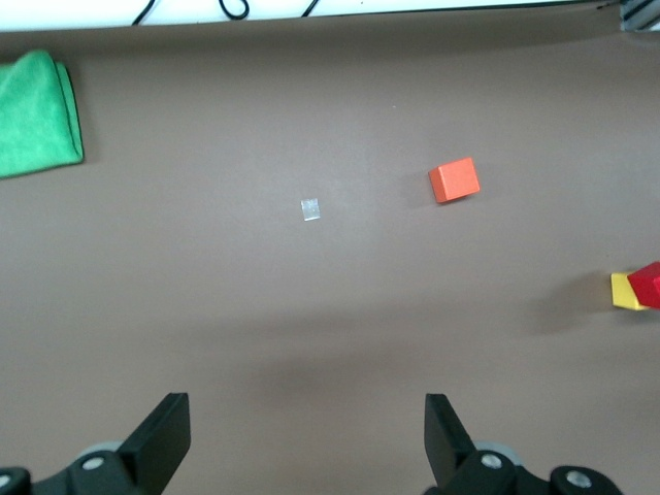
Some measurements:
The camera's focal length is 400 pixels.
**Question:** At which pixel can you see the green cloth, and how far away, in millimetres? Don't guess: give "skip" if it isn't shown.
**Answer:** <36, 113>, 555 mm

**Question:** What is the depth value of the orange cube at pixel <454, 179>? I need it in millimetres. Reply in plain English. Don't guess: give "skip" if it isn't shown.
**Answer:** Maybe 555 mm.

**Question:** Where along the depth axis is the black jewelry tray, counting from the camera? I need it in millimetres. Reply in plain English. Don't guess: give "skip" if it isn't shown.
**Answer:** skip

